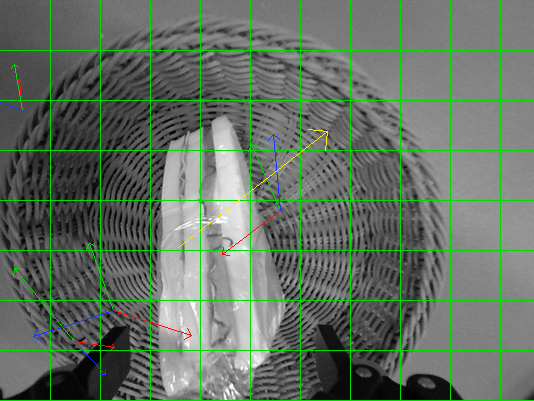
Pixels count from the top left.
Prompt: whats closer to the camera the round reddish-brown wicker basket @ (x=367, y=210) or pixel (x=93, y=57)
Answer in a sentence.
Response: Measured from the camera, the closer of the round reddish-brown wicker basket @ (x=367, y=210) and pixel (x=93, y=57) is pixel (x=93, y=57).

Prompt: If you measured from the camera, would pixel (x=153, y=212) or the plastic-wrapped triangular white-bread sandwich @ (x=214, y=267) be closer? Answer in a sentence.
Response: Between pixel (x=153, y=212) and the plastic-wrapped triangular white-bread sandwich @ (x=214, y=267), the lens is nearest to the plastic-wrapped triangular white-bread sandwich @ (x=214, y=267).

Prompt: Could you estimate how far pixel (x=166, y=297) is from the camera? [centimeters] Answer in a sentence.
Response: The distance between the lens and pixel (x=166, y=297) is 15.9 centimetres.

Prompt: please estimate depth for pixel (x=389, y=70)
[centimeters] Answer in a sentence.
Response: The depth of pixel (x=389, y=70) is 23.2 centimetres.

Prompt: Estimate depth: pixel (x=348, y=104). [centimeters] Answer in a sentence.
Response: Pixel (x=348, y=104) is at a depth of 18.9 centimetres.

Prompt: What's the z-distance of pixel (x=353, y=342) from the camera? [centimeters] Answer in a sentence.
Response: Looking through the camera, pixel (x=353, y=342) is about 24.9 centimetres away.

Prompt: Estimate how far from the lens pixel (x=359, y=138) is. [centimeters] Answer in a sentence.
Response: Along the camera's viewing axis, pixel (x=359, y=138) is 20.7 centimetres out.

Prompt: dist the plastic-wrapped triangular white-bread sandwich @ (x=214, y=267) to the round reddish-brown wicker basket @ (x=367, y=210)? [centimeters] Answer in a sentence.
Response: The real-world distance between the plastic-wrapped triangular white-bread sandwich @ (x=214, y=267) and the round reddish-brown wicker basket @ (x=367, y=210) is approximately 13.1 centimetres.

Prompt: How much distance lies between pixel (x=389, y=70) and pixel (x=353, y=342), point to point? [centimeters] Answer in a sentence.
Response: From pixel (x=389, y=70) to pixel (x=353, y=342) it is 20.4 centimetres.

